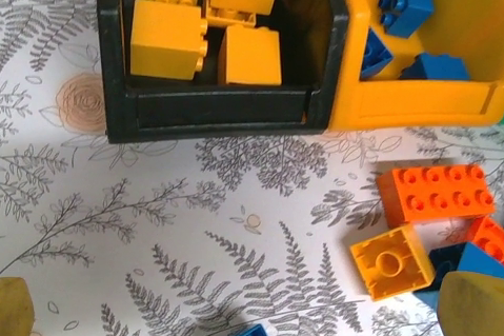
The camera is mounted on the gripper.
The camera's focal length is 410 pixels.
[request] To make space for a caption beside the yellow brick at pixel (167,32), away from the blue lego at pixel (406,6), should the image be padded on the right or left edge?
[reply] Left.
[request] A pointer held at the orange lego at pixel (418,195) should indicate the yellow brick at pixel (167,32). Which way in the image does it aim horizontally, left or right?
[reply] Left.
